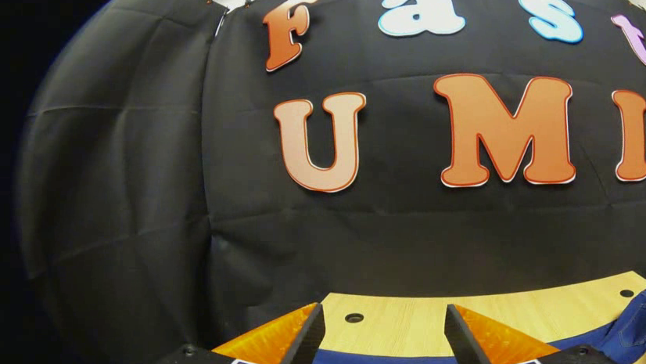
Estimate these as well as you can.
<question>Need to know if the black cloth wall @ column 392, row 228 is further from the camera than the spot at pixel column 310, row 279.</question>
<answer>No.</answer>
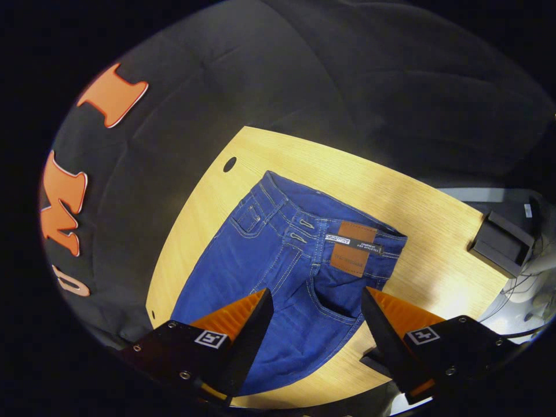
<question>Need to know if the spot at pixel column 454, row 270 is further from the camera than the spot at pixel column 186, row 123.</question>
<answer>No.</answer>
